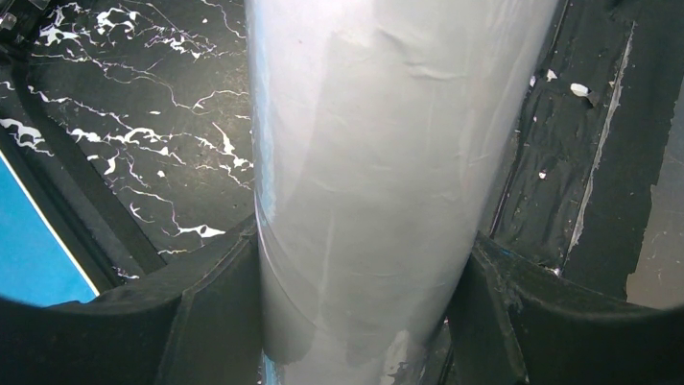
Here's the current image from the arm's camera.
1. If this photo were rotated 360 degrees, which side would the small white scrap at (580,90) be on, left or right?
Right.
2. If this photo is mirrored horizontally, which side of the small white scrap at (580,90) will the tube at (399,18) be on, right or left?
Right.
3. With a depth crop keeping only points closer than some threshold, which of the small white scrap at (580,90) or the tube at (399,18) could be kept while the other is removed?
The tube.
